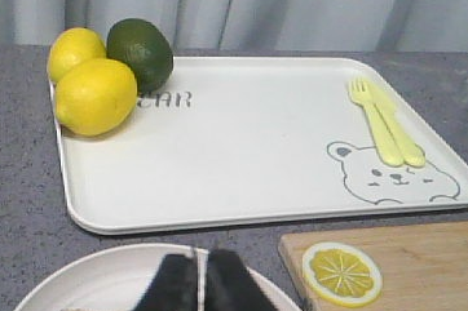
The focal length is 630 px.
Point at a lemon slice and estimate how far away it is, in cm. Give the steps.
Location: (340, 271)
Endpoints: (303, 255), (379, 293)
Size in pixels = sqrt((379 - 303)^2 + (293 - 255)^2) = 85 px
Actual size ≈ 5.8 cm
Distance = focal length * actual size / size in pixels = 630 * 5.8 / 85 = 43.0 cm
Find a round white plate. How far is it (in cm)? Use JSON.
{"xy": [107, 280], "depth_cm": 42.9}
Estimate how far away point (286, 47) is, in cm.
83.9
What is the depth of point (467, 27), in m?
0.87
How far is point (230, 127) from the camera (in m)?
0.62
